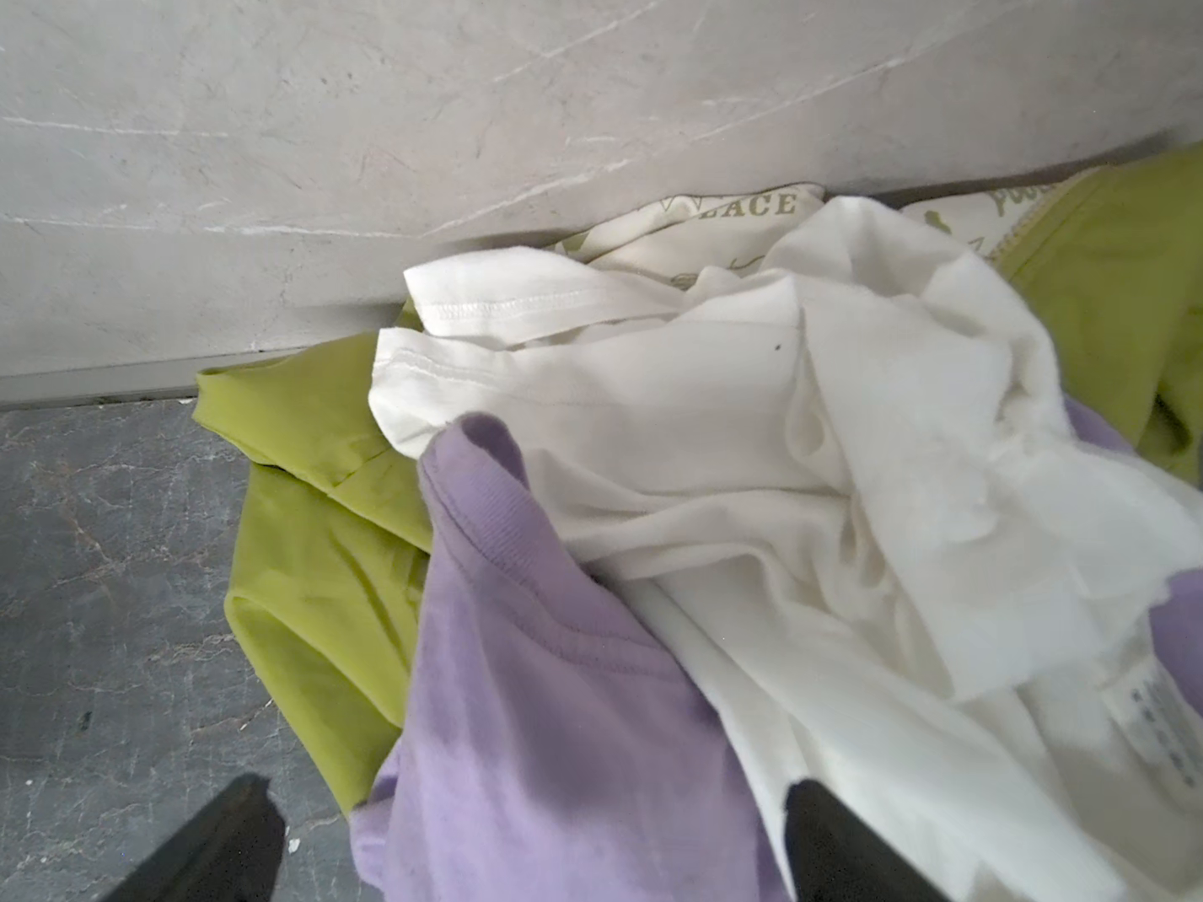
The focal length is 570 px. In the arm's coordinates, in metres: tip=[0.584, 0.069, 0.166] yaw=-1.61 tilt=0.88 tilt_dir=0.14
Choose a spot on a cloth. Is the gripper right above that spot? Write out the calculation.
Cloth: pixel (561, 849)
Where the gripper would land: (556, 785)
Offset right in the image ≈ -0.001 m
Offset up in the image ≈ -0.012 m
Image right, in the arm's axes = (cos(yaw), sin(yaw)) = (cos(-1.61), sin(-1.61)) = (-0.039, -0.999)
Image up, in the arm's axes = (-sin(yaw), cos(yaw)) = (0.999, -0.039)
Move = offset right × image right + offset up × image up = -0.001 × (-0.039, -0.999) + (-0.012) × (0.999, -0.039) = (-0.012, 0.001) m
New position = tip + move = (0.584, 0.069) + (-0.012, 0.001) = (0.572, 0.070) m
Length of the move = √((-0.012)² + 0.001²) = 0.012 m
Lined up (within 0.02 m)? 0.012 < 0.02, so yes
